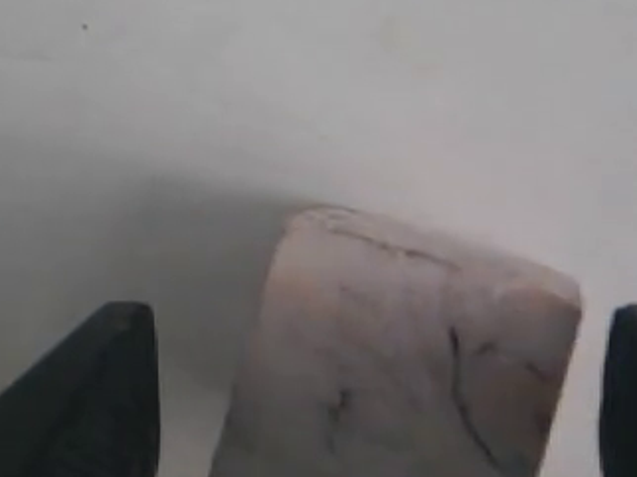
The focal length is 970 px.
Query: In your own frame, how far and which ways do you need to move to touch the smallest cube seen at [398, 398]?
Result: 0.001 m to the right; 0.002 m down; 0.001 m back
